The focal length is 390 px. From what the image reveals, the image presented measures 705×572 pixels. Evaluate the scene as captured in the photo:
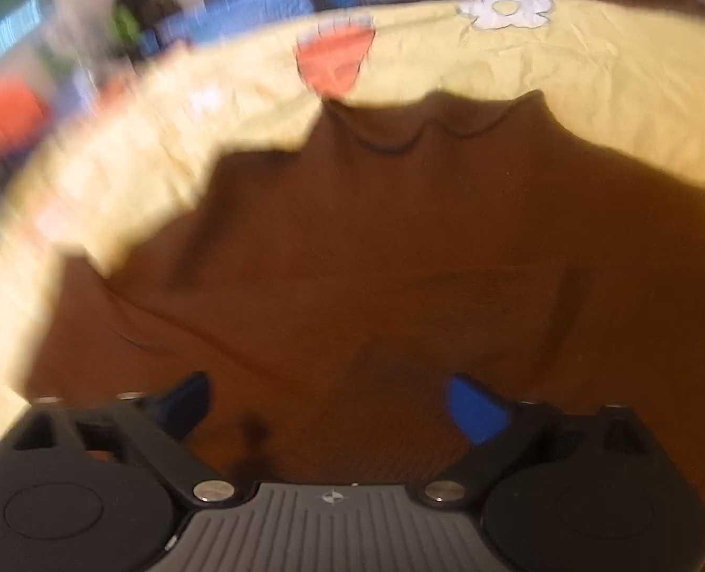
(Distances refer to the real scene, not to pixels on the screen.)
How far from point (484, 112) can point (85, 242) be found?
339mm

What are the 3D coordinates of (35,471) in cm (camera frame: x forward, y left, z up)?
(4.6, 5.5, -3.3)

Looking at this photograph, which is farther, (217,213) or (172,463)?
(217,213)

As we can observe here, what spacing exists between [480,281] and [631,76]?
21.6 centimetres

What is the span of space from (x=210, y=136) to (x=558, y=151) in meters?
0.272

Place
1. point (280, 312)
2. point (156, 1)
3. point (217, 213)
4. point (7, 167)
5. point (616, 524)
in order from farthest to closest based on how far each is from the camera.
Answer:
point (156, 1) → point (7, 167) → point (217, 213) → point (280, 312) → point (616, 524)

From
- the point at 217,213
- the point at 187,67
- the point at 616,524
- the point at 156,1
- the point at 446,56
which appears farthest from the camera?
the point at 156,1

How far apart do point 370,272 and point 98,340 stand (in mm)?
181

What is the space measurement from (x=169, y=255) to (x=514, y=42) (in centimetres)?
30.8

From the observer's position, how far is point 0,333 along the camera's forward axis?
0.940 feet

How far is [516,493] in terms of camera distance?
0.054 m

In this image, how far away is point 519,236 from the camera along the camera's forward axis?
0.558ft

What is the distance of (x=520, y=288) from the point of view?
0.519ft

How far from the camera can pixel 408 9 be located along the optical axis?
1.133ft

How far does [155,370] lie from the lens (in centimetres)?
19.4

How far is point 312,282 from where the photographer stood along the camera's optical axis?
0.633 ft

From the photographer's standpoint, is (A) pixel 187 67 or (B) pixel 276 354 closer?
(B) pixel 276 354

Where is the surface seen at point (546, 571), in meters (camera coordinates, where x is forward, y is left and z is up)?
(0.037, -0.026, -0.038)

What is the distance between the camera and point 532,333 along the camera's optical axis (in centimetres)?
14.7

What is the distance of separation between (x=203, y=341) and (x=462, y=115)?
0.198m

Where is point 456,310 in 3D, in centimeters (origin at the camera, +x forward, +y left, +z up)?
(16.3, -4.4, -1.0)

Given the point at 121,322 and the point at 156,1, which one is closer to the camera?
the point at 121,322

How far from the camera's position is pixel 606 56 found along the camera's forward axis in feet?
0.716
